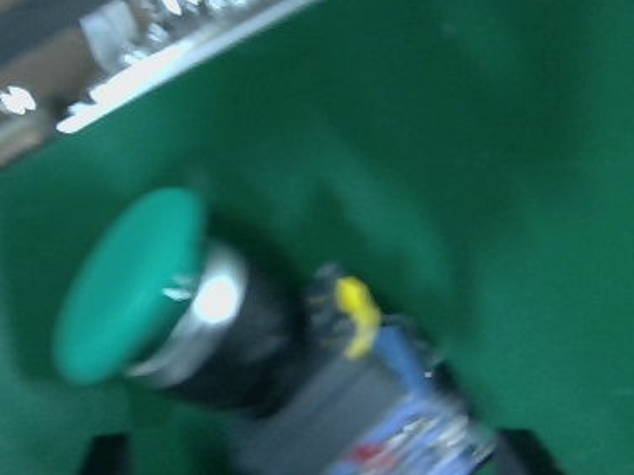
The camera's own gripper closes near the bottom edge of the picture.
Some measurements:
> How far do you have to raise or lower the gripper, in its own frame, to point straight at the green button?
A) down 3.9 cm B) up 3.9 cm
B
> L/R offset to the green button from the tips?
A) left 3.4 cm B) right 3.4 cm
A
